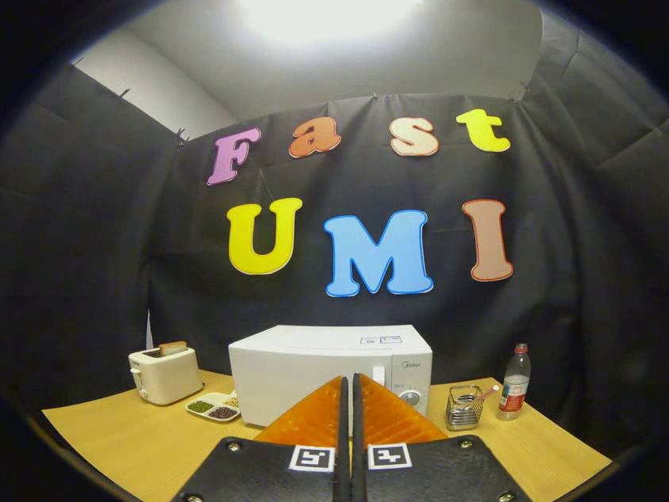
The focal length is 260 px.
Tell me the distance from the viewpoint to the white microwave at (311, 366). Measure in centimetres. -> 42.3cm
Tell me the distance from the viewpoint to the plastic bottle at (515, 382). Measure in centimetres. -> 37.0cm
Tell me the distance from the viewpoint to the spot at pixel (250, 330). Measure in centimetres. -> 84.6cm
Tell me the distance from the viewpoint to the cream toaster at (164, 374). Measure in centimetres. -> 51.0cm
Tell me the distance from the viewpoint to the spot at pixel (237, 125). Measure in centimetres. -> 113.9cm
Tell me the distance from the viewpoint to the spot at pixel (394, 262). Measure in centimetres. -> 78.3cm
